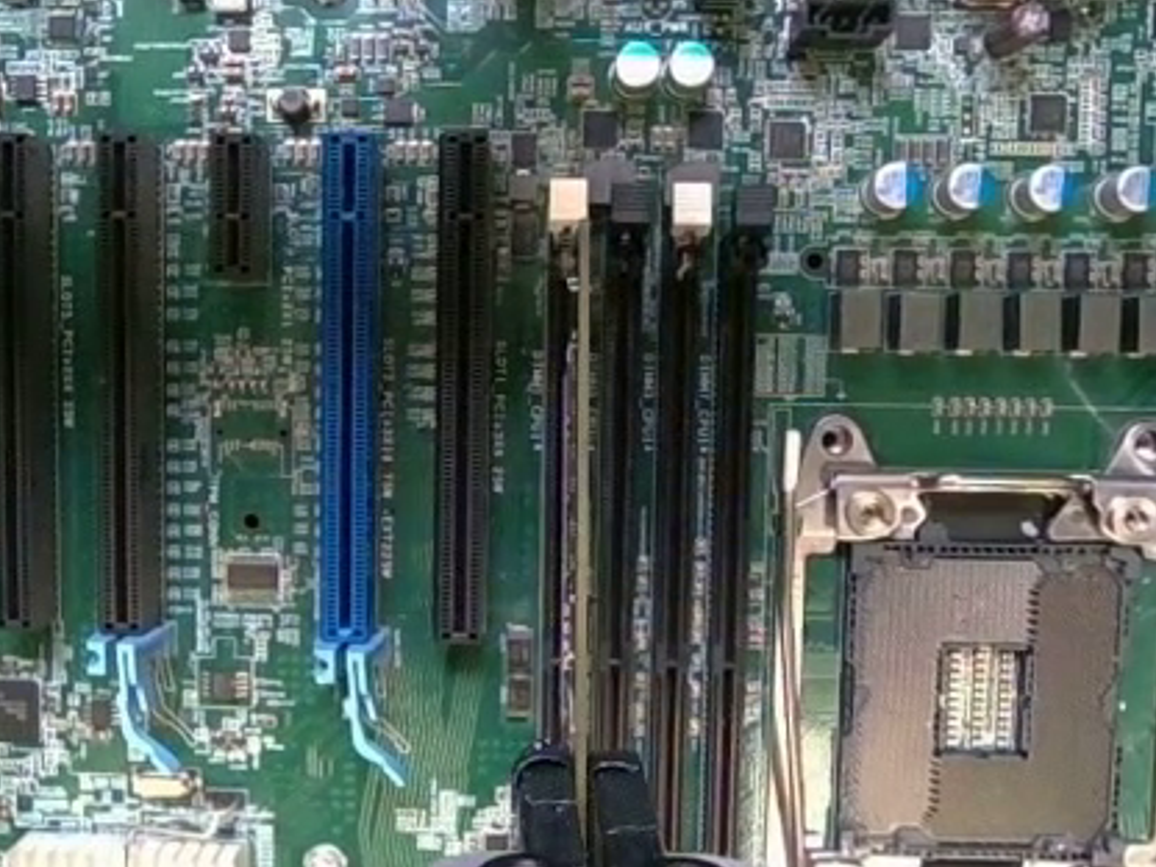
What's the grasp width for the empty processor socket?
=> 4.8 cm
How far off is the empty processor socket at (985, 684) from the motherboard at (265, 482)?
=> 13.7 cm
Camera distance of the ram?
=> 19.7 cm
